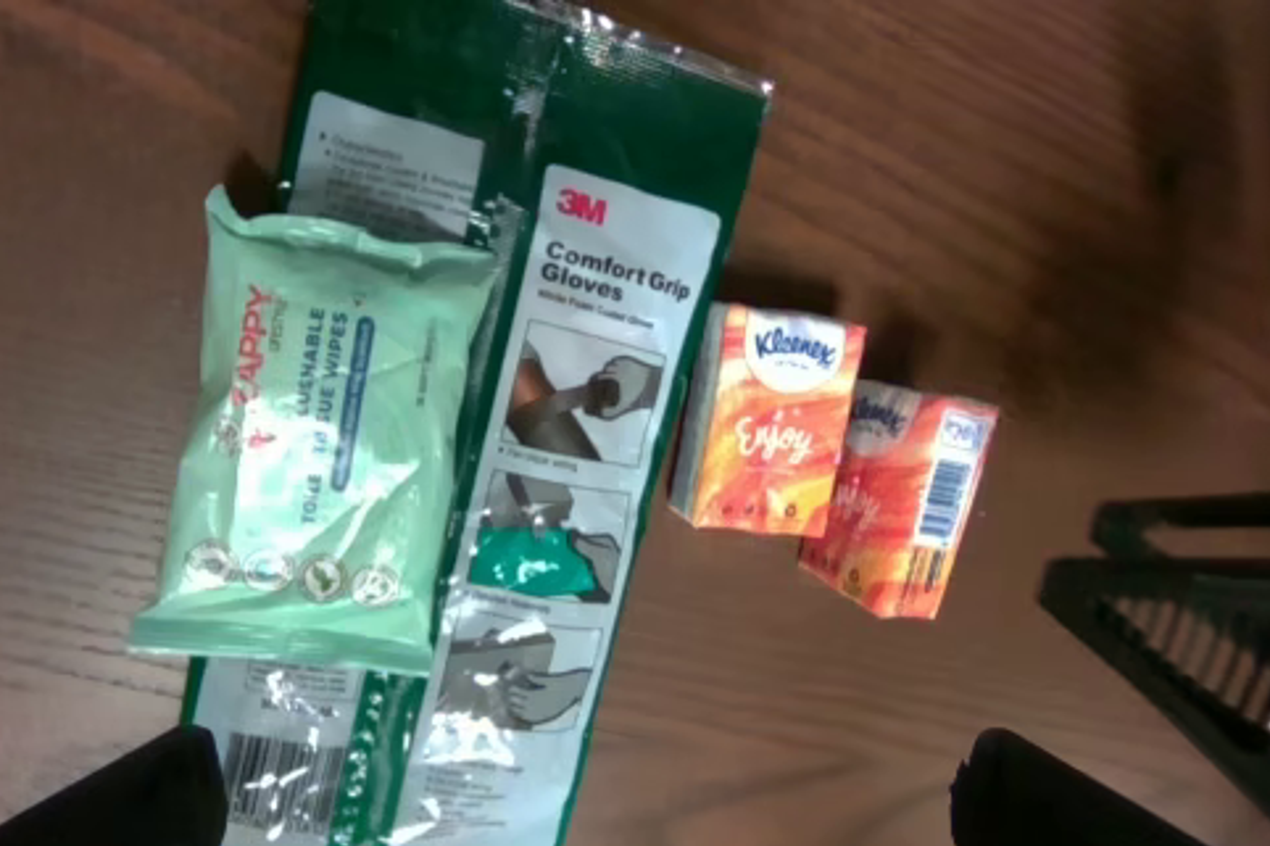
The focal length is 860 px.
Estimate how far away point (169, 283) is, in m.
0.244
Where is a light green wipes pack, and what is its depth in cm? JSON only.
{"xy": [341, 312], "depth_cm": 22.5}
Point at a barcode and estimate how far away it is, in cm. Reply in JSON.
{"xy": [280, 773], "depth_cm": 27.2}
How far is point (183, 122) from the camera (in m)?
0.236
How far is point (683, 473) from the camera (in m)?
0.284
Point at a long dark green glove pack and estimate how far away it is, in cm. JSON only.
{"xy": [509, 127], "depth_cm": 24.9}
